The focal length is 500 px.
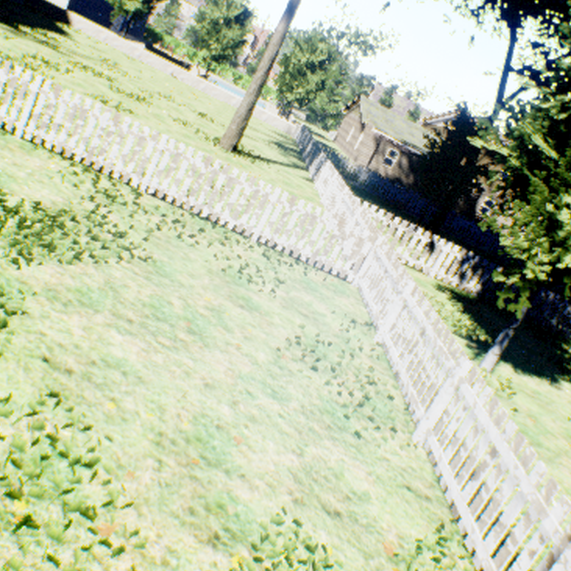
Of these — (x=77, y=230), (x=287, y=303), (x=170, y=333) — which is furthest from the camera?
(x=287, y=303)

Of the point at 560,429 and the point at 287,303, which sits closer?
the point at 287,303

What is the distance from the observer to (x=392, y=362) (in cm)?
826

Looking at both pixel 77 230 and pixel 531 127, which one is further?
pixel 531 127

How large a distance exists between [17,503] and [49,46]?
2300 cm

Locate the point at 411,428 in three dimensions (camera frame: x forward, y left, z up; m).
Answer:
(6.83, -1.68, -1.82)

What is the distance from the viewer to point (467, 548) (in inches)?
211

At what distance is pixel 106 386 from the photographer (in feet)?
16.7

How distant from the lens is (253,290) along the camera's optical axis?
856 centimetres

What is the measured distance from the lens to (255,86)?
59.0 feet

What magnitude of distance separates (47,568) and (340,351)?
203 inches

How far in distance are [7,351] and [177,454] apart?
5.98 feet

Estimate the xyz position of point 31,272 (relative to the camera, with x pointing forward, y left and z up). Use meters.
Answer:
(6.14, 2.96, 0.22)

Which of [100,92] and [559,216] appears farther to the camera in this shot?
[100,92]

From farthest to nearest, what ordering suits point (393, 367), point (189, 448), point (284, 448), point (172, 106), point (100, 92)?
point (172, 106)
point (100, 92)
point (393, 367)
point (284, 448)
point (189, 448)

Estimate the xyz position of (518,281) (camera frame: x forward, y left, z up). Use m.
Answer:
(8.92, -4.28, 0.11)

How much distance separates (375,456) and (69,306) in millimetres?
3878

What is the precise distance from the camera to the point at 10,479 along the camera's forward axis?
3.88m

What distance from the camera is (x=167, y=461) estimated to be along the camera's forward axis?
4646mm

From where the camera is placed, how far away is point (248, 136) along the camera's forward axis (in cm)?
2549

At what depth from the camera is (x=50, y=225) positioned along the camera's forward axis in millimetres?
7263

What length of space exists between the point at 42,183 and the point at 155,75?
83.1 feet

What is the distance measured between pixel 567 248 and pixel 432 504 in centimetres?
502
